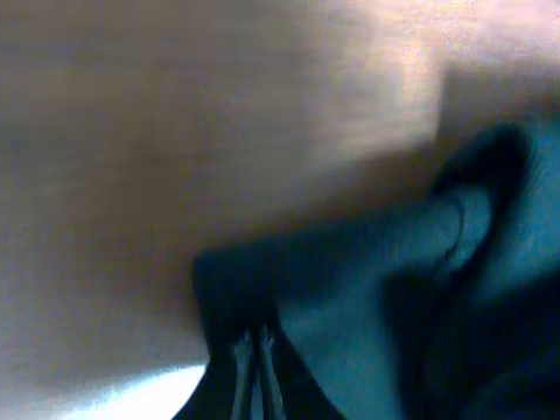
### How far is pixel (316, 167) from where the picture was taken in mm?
about 92 millimetres

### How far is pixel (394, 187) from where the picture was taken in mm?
about 101 millimetres

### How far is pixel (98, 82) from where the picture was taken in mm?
about 74 millimetres

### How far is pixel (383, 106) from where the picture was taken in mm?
about 96 millimetres

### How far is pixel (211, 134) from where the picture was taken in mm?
about 84 millimetres

